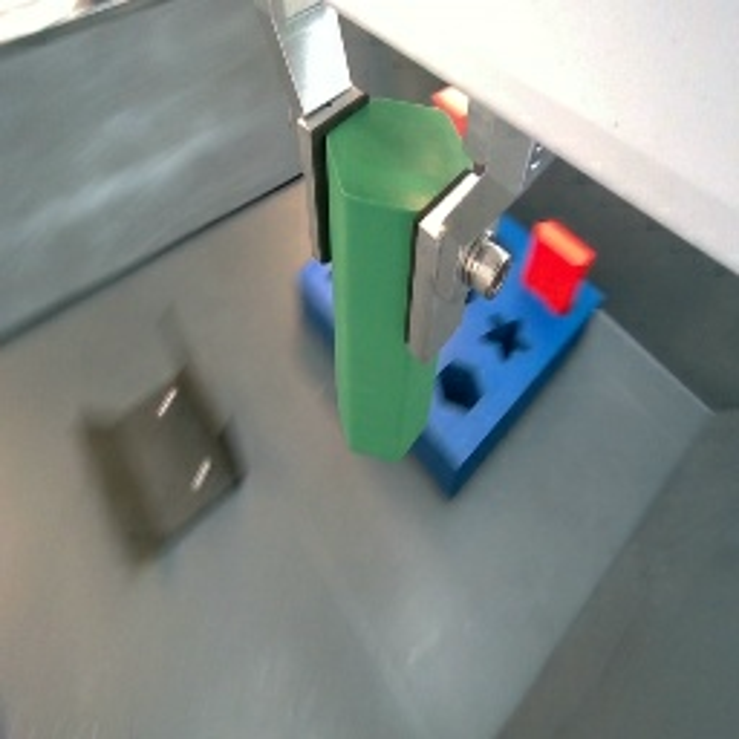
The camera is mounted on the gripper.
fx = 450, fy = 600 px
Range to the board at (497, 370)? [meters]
The board at (497, 370) sits 0.421 m from the camera.

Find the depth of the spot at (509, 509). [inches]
Relative to the camera, the spot at (509, 509) sits at a depth of 16.2 in.

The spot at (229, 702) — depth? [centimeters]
In this image, the depth of the spot at (229, 702) is roughly 33.6 cm.

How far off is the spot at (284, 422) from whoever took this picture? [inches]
The distance between the lens and the spot at (284, 422) is 17.7 in.

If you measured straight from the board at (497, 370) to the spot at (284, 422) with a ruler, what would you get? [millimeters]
The 3D distance between the board at (497, 370) and the spot at (284, 422) comes to 210 mm.

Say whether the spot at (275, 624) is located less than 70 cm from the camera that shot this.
Yes

